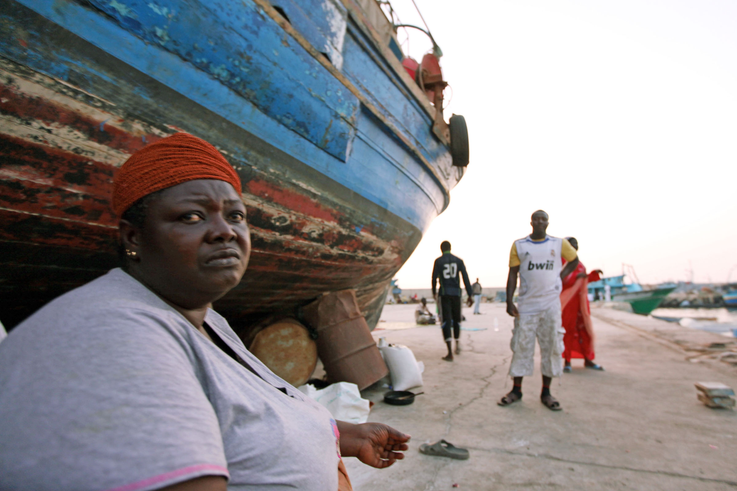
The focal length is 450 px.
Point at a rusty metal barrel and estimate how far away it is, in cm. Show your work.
Location: (345, 339)
Endpoints: (323, 295), (367, 386)
Apparent span = sqrt((367 - 323)^2 + (386 - 295)^2) = 101 px
Real span ≈ 85.1 cm
Depth = focal length * real span / apparent span = 450 * 85.1 / 101 = 379.2 cm
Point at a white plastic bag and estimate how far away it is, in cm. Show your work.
Location: (341, 401)
Endpoints: (303, 385), (368, 412)
Apparent span = sqrt((368 - 303)^2 + (412 - 385)^2) = 70 px
Real span ≈ 50.3 cm
Depth = focal length * real span / apparent span = 450 * 50.3 / 70 = 323.4 cm
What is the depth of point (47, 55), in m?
1.97
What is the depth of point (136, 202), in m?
1.40
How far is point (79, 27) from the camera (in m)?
2.03
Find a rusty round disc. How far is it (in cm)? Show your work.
Location: (286, 350)
Endpoints: (262, 329), (312, 374)
Apparent span = sqrt((312 - 262)^2 + (374 - 329)^2) = 67 px
Real span ≈ 53.4 cm
Depth = focal length * real span / apparent span = 450 * 53.4 / 67 = 358.7 cm
